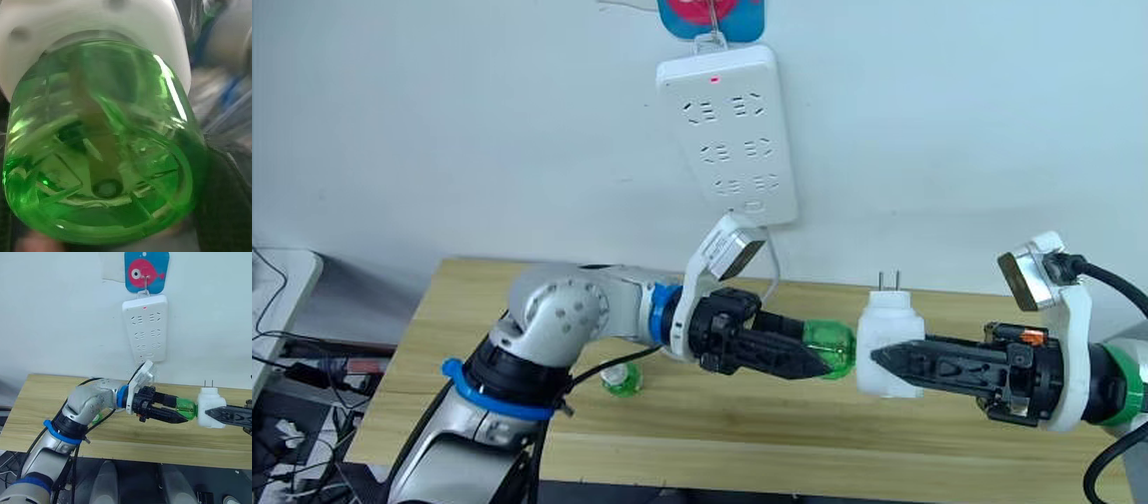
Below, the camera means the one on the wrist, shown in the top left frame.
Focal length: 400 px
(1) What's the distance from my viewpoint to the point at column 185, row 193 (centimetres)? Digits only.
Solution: 8
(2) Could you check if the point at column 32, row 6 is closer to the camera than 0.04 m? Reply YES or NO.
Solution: NO
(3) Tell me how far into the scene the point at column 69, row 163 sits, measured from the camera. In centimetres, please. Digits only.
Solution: 8
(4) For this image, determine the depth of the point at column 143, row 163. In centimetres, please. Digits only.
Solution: 8
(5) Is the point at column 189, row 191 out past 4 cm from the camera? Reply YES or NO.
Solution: YES
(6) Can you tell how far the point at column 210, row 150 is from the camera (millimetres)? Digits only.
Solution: 82
